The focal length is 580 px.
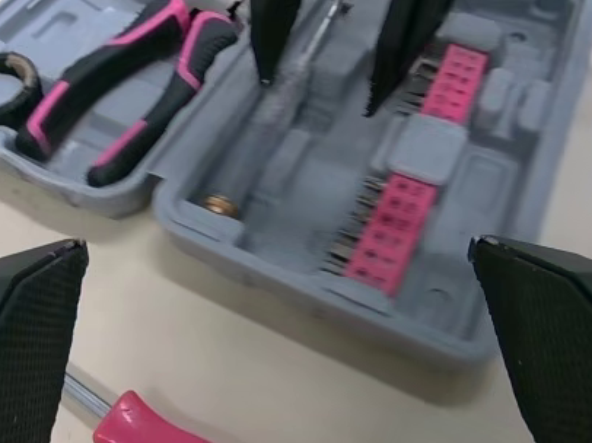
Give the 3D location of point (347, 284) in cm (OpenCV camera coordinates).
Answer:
(1.5, 1.9, 17.9)

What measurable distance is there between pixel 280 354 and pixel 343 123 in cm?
9.6

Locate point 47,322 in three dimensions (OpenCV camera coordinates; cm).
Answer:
(-3.5, 1.4, 7.8)

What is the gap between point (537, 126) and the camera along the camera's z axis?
0.717 feet

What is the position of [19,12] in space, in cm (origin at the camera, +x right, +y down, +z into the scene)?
(-13.5, -10.2, 26.6)

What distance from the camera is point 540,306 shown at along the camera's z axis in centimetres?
8.5

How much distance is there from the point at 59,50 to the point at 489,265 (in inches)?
9.21

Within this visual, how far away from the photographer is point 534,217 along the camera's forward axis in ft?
0.64

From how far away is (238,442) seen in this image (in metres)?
0.17

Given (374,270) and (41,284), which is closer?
(41,284)

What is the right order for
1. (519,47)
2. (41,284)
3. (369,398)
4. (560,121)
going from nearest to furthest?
1. (41,284)
2. (369,398)
3. (560,121)
4. (519,47)

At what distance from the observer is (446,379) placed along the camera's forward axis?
0.590 ft

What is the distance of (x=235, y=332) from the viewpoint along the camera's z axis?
0.19m

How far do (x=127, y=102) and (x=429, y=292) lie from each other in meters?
0.14

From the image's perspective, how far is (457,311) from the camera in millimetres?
183

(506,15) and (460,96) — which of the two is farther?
(506,15)

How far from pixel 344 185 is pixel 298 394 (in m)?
0.08

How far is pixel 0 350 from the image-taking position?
6.4 cm

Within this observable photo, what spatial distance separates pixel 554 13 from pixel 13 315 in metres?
0.28

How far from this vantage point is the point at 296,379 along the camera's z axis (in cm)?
18.1

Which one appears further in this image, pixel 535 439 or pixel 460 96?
pixel 460 96

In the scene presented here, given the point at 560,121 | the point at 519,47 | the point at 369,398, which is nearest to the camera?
the point at 369,398

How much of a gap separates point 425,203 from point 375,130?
0.04 m
